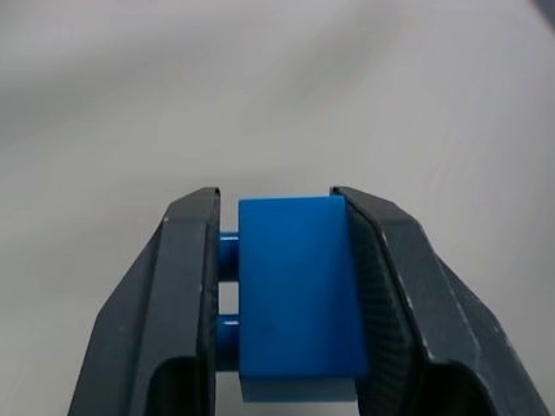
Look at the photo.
Operator: From where this photo was taken, how far away is the small blue block near (298,293) (centimetres)? Number only.
Robot: 8.2
Operator: Is the spot at (505,345) nearer than 12 centimeters to the camera or not?
Robot: yes
Operator: Give me the range from the camera to the spot at (189,200). Report lengths in centimetres. Number only.
Robot: 8.6
Operator: Give the 3D distance separating the spot at (505,345) and the small blue block near (298,293). Report lengths in centimetres. Number only.
Robot: 3.0
Operator: Find the distance between the spot at (327,293) and the camera. Report lengths in centimetres. Number only.
Robot: 8.2
Operator: Can you tell how far the spot at (353,373) is from the camera (centimetres)? Number only.
Robot: 7.6
Operator: What's the z-distance of the spot at (423,279) from the camera (centimetres)? Number only.
Robot: 7.0
Operator: Could you estimate how far the spot at (247,250) is from the camera (centimetres)? Number only.
Robot: 8.5
